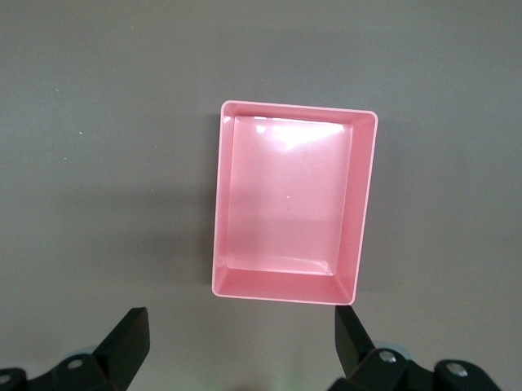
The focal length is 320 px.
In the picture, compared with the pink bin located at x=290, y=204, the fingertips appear lower.
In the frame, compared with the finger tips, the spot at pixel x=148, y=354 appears lower.
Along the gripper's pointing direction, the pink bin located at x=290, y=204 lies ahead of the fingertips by 44.2 cm.
